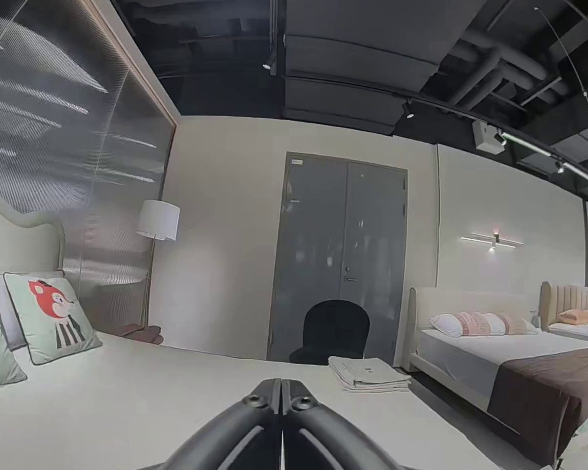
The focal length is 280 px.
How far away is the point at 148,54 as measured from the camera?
3.032 metres

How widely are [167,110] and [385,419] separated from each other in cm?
333.7

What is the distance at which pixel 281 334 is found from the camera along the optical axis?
281.9 cm

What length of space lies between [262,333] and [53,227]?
2.198 metres

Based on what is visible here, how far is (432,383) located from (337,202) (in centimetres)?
215.4

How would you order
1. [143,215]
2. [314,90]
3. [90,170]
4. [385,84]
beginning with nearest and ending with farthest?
[90,170] < [143,215] < [385,84] < [314,90]

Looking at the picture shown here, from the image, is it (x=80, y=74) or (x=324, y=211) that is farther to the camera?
(x=324, y=211)

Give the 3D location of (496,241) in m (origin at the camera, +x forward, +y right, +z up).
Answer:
(3.052, 2.657, -0.028)

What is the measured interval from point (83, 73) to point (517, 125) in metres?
5.346

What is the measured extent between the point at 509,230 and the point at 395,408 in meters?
3.534

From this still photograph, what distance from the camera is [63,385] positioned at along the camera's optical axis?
60.1 centimetres

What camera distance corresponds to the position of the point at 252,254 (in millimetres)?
2914

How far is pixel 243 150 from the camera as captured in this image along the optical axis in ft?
10.149

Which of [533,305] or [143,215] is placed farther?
[533,305]

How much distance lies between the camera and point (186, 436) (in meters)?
0.537

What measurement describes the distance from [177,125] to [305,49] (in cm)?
188.0

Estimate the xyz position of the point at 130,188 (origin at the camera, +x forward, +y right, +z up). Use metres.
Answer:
(2.302, -1.517, 0.464)

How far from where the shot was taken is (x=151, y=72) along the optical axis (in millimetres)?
2179

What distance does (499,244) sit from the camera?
10.033ft

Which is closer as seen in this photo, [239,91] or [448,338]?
[448,338]

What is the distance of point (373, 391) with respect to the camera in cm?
95.9

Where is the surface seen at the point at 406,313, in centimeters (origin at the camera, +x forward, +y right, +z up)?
(289.9, 127.4, -86.9)

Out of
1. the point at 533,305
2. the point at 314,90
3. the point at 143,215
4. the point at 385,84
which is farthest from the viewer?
the point at 533,305
